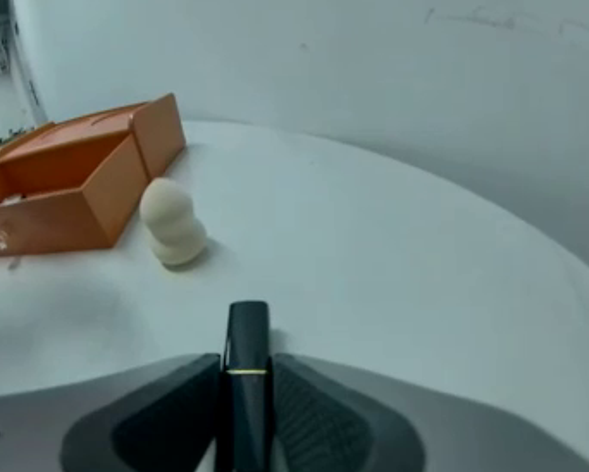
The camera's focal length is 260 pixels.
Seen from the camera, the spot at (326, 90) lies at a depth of 0.324m.
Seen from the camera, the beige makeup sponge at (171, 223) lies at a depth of 0.146m.
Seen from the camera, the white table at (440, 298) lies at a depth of 0.150m.
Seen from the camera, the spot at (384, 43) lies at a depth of 0.253m.
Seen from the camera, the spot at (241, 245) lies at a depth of 0.187m.
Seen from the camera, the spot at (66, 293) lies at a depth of 0.143m.
